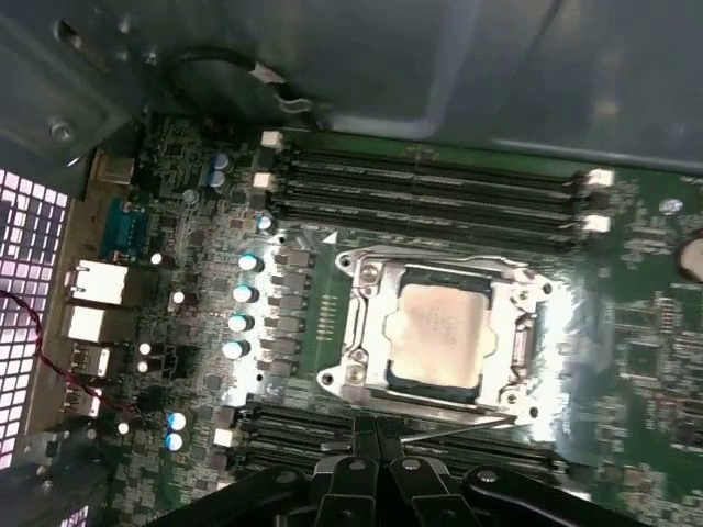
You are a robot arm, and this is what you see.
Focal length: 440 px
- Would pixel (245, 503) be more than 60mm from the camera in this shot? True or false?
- True
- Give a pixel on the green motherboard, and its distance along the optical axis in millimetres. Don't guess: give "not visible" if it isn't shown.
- (637, 350), 198mm
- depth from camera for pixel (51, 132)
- It's roughly 153mm from the lens.
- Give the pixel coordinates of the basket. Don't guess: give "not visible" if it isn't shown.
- not visible
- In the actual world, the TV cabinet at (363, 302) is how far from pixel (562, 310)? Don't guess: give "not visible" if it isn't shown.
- not visible
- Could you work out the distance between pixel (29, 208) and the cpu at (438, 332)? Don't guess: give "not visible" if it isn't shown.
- Around 175mm.
